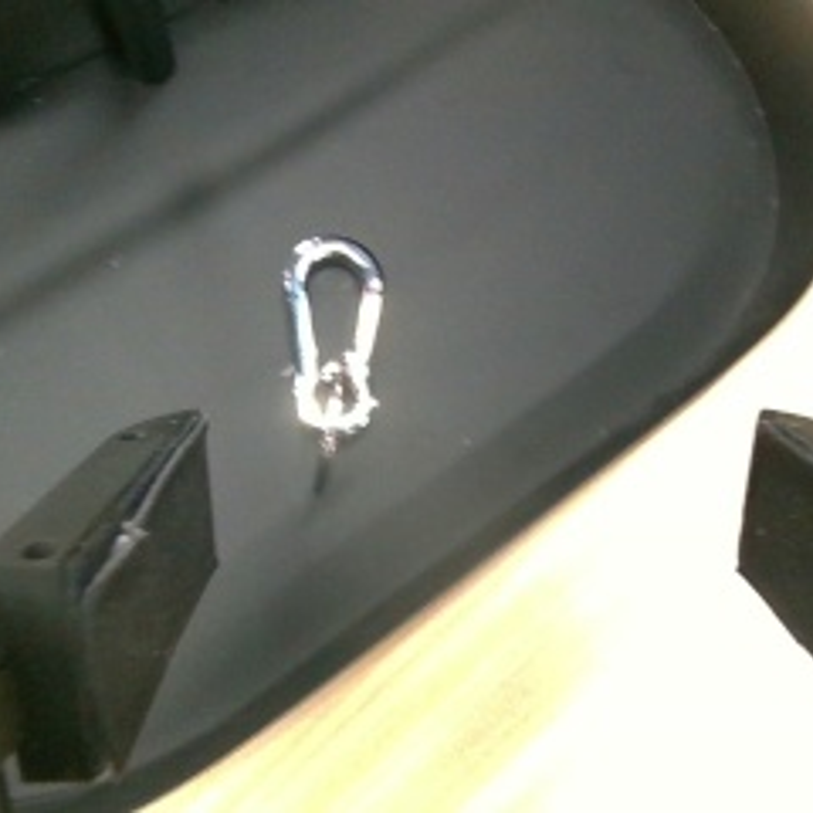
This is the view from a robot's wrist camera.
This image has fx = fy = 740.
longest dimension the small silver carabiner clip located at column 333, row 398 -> 2 inches
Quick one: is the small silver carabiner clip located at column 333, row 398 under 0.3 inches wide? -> No
